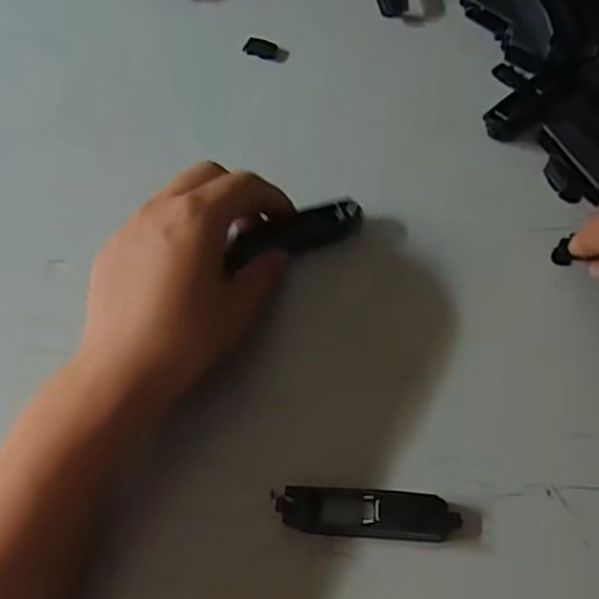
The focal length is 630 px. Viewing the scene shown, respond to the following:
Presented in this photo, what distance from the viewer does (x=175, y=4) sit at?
16.60 inches

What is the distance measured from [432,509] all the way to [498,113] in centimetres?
22.7

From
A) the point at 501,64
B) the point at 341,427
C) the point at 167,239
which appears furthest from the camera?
the point at 501,64

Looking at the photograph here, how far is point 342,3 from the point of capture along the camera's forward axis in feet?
1.420

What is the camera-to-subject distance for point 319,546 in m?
0.268

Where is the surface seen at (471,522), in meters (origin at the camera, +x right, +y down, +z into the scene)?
(0.074, 0.096, 0.271)

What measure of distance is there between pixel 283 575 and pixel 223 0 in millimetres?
363

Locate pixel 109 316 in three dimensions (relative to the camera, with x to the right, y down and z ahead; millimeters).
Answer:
(-76, 7, 252)

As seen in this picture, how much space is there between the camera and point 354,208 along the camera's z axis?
1.099 feet

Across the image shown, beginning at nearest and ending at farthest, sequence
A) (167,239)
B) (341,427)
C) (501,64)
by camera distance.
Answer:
(167,239)
(341,427)
(501,64)

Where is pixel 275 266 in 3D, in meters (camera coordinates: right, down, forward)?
(-0.012, -0.016, 0.307)

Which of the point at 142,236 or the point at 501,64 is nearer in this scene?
the point at 142,236

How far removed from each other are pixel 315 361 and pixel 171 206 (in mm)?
99

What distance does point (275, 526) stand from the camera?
268mm

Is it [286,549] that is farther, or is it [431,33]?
[431,33]

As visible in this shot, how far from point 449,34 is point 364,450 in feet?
0.939

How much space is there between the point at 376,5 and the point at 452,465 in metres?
0.311

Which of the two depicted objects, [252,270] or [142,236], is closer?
[142,236]

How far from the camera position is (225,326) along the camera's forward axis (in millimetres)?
280

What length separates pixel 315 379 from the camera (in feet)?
0.973

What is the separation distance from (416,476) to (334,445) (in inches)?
1.51

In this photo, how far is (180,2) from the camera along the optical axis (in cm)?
42.3

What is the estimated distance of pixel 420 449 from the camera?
0.287 m
